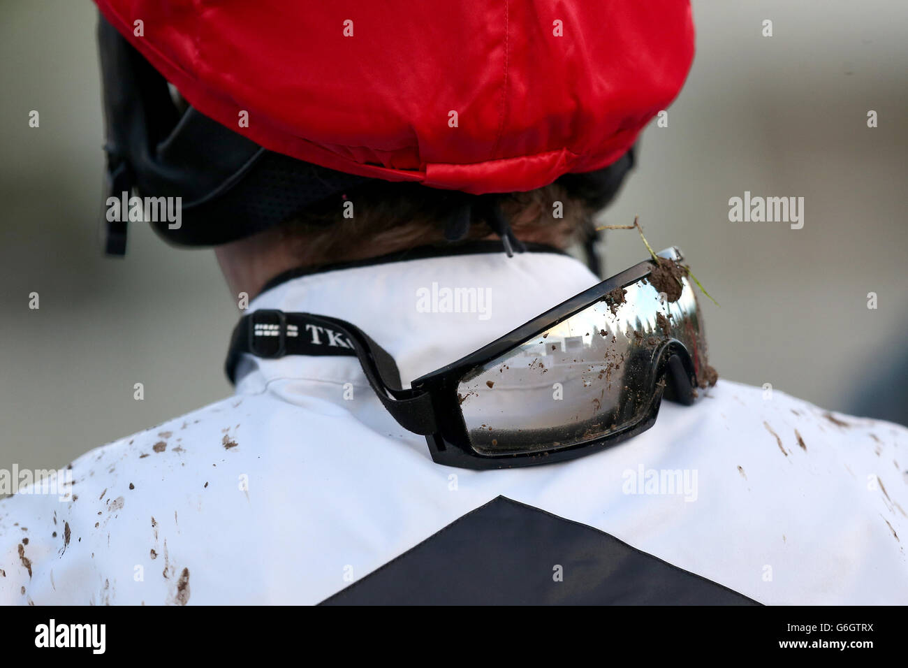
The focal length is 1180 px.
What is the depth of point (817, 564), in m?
0.444
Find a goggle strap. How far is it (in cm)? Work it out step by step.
Pixel: (332, 344)
Edges: (241, 318), (431, 404)
Span in pixels = √((431 - 241)² + (404 - 318)²) = 209 px
Physical span ≈ 8.4 cm
Depth = focal length × physical span / span in pixels = 1180 × 8.4 / 209 = 47.4 cm
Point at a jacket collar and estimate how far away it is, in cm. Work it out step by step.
Pixel: (417, 310)
Edges: (239, 365), (594, 274)
Span in pixels = √((594 - 239)² + (365 - 274)²) = 366 px
Physical span ≈ 14.8 cm
Depth = focal length × physical span / span in pixels = 1180 × 14.8 / 366 = 47.7 cm
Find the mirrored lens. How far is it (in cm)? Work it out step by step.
Pixel: (577, 374)
Edges: (469, 434), (698, 309)
Span in pixels = √((698 - 469)² + (434 - 309)²) = 261 px
Physical span ≈ 9.9 cm
Depth = focal length × physical span / span in pixels = 1180 × 9.9 / 261 = 44.8 cm
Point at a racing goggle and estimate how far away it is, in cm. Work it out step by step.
Pixel: (527, 371)
Edges: (230, 378), (705, 360)
Span in pixels = √((705 - 230)² + (378 - 360)²) = 475 px
Physical span ≈ 18.0 cm
Depth = focal length × physical span / span in pixels = 1180 × 18.0 / 475 = 44.7 cm
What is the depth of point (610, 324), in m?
0.448
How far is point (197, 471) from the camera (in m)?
0.447
